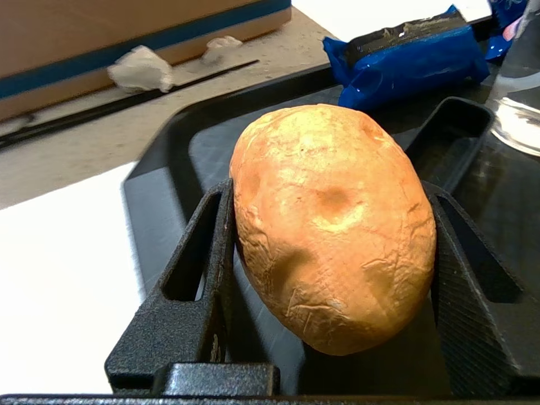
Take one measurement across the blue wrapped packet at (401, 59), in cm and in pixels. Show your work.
Real span ≈ 9.3 cm
Edges: (334, 77), (476, 40)
Span in the image = √((476 - 334)² + (77 - 40)²) = 147 px
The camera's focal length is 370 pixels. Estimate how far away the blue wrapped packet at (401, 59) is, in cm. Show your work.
Distance = focal length × real span / span in the image = 370 × 9.3 / 147 = 23.4 cm
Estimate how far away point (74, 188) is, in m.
0.225
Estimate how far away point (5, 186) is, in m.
0.231
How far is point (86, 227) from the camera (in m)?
0.206
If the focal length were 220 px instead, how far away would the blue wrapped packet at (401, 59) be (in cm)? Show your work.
Distance = focal length × real span / span in the image = 220 × 9.3 / 147 = 13.9 cm
